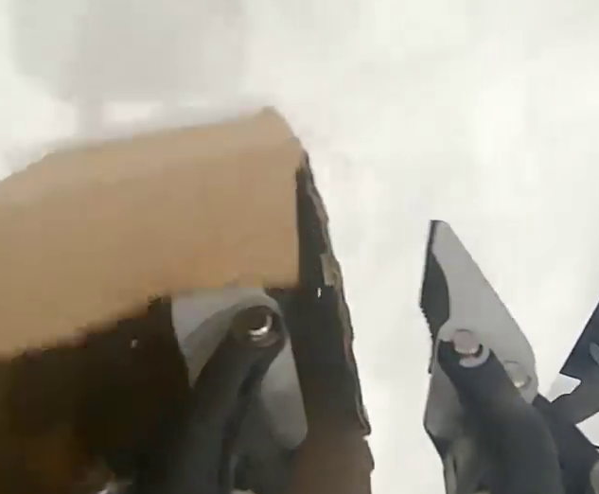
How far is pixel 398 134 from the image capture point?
19.4cm

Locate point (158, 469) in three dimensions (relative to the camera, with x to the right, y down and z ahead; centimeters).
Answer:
(-2.2, 3.4, 7.3)

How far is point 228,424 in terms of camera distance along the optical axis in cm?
7.6

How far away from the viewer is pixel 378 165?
0.196m

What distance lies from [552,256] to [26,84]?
26.6cm

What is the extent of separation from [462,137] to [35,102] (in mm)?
169

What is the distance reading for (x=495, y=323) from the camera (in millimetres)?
92

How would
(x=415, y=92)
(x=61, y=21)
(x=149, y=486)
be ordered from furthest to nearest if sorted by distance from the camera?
1. (x=415, y=92)
2. (x=61, y=21)
3. (x=149, y=486)

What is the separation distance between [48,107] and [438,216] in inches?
6.44

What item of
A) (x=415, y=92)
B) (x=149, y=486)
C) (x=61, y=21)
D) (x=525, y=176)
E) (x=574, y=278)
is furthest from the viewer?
(x=574, y=278)

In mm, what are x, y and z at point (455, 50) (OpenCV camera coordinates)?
(68, -87, 189)

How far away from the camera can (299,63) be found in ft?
0.565

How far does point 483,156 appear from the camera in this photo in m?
0.213

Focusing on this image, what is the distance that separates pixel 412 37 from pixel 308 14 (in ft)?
0.149

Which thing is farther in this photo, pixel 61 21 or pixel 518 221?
pixel 518 221

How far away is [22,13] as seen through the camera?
0.471 feet

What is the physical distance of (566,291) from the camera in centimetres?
27.1

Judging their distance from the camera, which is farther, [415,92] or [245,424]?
[415,92]

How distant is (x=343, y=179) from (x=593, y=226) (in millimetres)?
177

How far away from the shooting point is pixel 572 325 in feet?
0.932

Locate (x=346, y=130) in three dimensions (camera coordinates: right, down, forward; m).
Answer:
(0.020, -0.049, 0.187)

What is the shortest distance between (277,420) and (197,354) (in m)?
0.020

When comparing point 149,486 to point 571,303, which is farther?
point 571,303
